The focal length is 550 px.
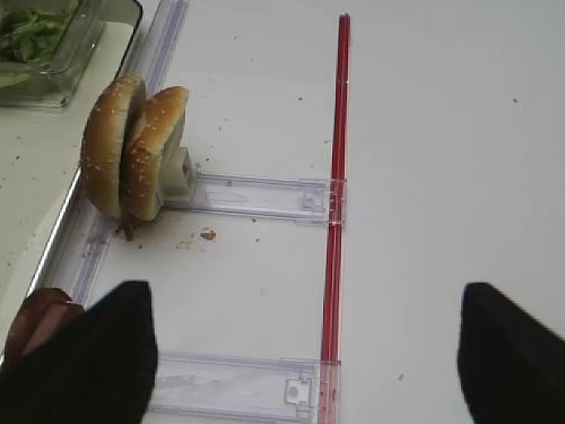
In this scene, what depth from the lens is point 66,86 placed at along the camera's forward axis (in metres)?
0.461

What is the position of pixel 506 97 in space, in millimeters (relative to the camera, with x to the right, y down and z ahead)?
(197, -100, 473)

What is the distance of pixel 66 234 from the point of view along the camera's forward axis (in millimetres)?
390

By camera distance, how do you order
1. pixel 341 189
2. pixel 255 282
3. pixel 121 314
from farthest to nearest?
pixel 341 189 → pixel 255 282 → pixel 121 314

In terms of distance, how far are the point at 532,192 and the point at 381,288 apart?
0.148 m

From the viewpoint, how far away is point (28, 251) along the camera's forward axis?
38.8 cm

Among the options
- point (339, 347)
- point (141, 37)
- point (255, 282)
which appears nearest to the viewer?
point (339, 347)

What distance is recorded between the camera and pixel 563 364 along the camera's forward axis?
0.275 ft

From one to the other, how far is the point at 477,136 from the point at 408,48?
11.9cm

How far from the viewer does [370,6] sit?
0.544m

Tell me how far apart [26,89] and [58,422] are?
43.4 cm

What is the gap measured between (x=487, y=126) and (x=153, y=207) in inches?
11.07

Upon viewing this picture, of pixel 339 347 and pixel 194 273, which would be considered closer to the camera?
pixel 339 347

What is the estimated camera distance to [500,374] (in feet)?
0.322

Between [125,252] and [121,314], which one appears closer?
[121,314]

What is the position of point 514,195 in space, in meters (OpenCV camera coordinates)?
(0.178, -0.013, 0.417)

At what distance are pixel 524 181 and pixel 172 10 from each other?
363 mm

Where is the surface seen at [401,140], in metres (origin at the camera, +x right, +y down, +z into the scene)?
(0.098, -0.058, 0.447)

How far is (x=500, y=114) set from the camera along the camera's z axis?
0.462m

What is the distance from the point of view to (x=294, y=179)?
0.425 m

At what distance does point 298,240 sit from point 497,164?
0.174m

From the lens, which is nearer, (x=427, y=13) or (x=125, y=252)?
(x=125, y=252)

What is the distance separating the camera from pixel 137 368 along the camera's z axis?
11.2 centimetres
